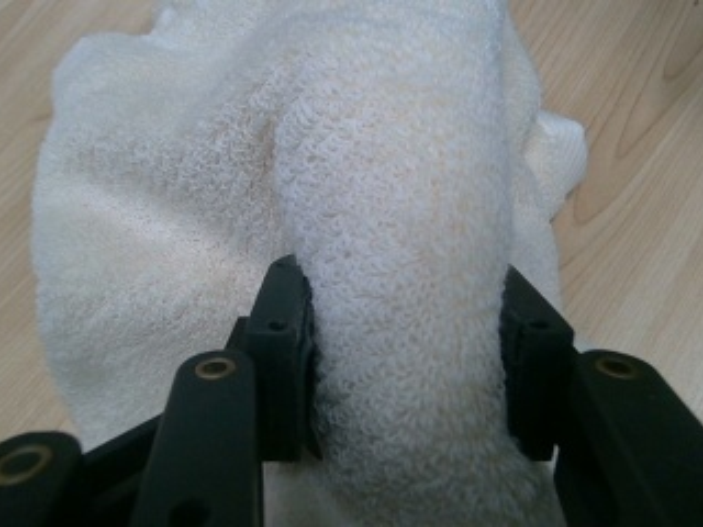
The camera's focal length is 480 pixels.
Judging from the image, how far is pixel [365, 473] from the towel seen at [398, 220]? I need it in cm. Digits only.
4.5
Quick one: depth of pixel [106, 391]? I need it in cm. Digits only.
13.8
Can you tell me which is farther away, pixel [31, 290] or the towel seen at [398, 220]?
pixel [31, 290]
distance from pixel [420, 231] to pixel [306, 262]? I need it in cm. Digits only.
2.4
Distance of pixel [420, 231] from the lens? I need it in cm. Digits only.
8.7
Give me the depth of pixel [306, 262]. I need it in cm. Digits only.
9.5
